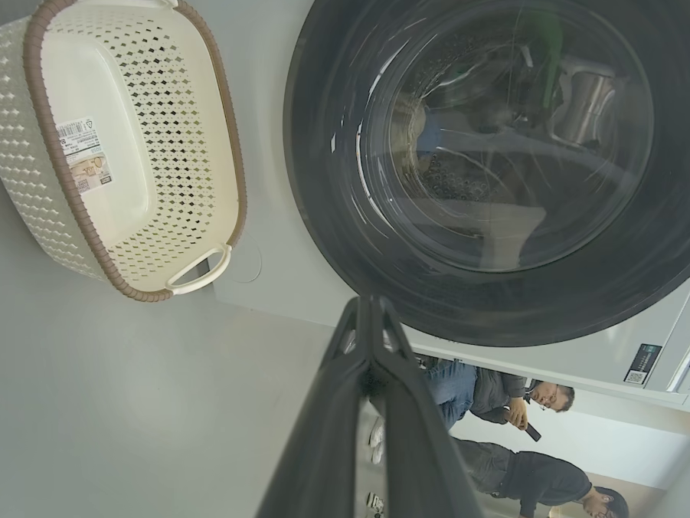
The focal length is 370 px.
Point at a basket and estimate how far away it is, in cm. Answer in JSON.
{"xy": [96, 86], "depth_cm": 42.6}
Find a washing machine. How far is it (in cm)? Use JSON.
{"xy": [553, 159], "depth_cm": 42.0}
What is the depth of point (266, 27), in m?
0.41
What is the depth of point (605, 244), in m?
0.40
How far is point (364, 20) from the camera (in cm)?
36.9
